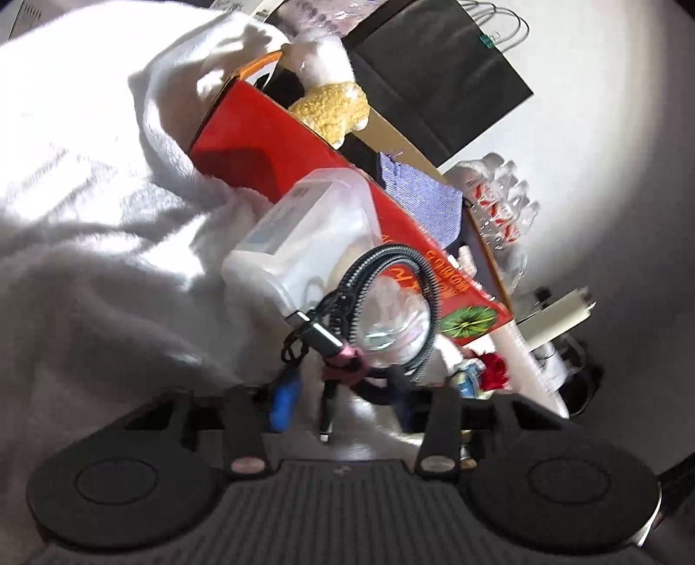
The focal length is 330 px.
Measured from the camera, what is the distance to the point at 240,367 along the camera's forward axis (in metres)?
0.14

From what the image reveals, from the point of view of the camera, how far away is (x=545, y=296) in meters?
0.83

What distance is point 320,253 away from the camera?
0.471 ft

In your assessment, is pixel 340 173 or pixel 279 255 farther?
pixel 340 173

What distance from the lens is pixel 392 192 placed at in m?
0.33

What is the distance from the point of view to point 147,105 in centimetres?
16.6

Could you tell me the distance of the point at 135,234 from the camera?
0.11m

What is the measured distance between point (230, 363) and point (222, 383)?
0.055 ft

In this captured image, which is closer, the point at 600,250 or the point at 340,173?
the point at 340,173

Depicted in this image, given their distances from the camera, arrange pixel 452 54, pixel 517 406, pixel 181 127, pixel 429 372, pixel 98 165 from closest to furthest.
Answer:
pixel 517 406
pixel 98 165
pixel 181 127
pixel 429 372
pixel 452 54

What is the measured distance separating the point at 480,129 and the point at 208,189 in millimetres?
475

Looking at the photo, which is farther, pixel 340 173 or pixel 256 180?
pixel 256 180

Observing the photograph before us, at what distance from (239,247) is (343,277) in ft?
0.16

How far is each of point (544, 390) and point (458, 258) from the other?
0.736 ft

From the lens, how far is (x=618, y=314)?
0.87 metres

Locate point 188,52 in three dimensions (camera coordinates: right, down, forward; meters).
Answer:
(-0.128, -0.194, 0.188)

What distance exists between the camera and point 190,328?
12.5 cm

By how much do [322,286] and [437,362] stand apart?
144mm

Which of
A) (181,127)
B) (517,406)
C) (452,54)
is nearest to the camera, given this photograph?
(517,406)

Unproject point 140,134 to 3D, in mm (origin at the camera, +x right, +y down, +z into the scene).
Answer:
(-133, -102, 162)

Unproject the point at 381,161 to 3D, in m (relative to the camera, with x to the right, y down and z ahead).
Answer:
(0.038, -0.139, 0.330)

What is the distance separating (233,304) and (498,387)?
0.972ft

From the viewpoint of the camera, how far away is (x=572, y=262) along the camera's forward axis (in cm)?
75.2
